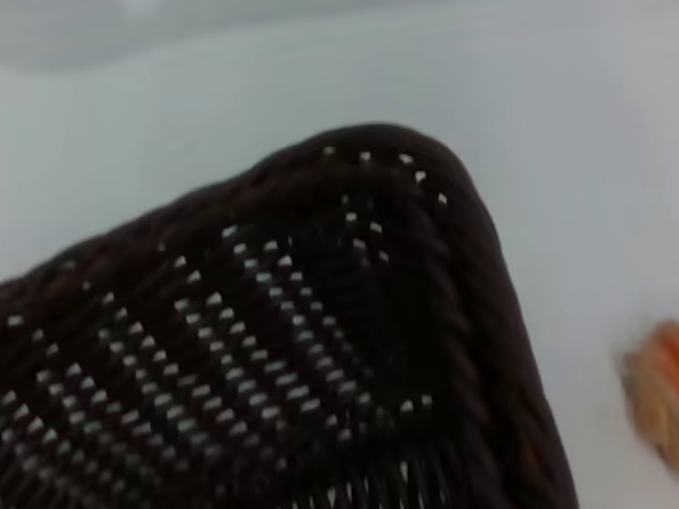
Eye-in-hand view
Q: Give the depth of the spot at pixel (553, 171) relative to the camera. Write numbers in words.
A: forty-seven centimetres
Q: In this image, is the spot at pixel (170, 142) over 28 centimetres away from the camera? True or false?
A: true
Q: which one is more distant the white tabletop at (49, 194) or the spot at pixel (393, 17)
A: the spot at pixel (393, 17)
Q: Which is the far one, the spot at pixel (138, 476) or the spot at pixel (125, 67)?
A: the spot at pixel (125, 67)
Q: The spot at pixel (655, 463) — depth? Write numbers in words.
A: forty centimetres
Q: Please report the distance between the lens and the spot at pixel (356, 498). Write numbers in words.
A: thirty-five centimetres
